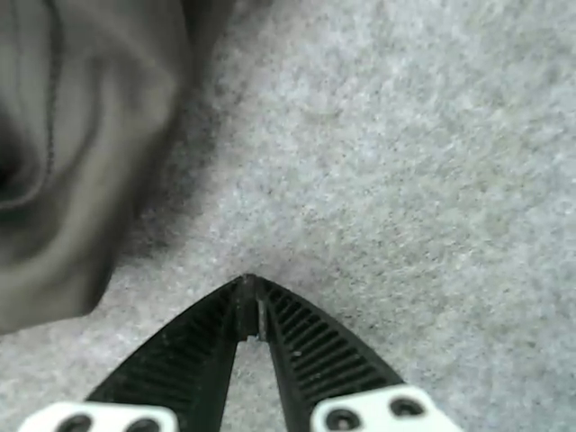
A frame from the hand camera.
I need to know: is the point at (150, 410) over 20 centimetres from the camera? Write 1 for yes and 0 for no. 0
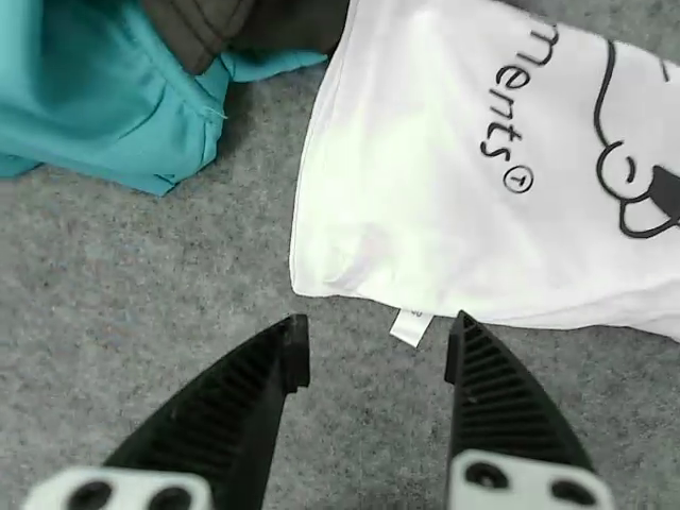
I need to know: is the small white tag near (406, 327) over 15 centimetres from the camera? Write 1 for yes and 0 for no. 1
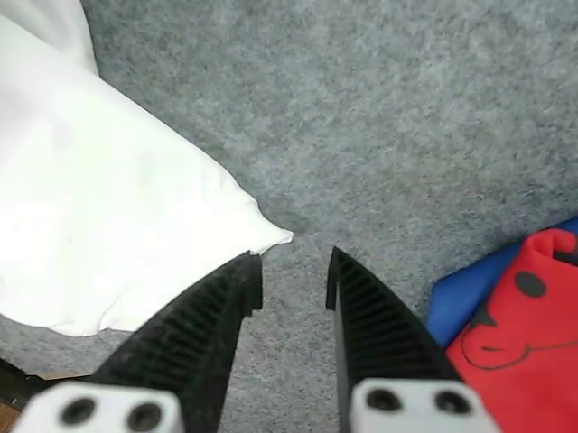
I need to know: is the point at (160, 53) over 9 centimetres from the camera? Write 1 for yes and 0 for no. 1
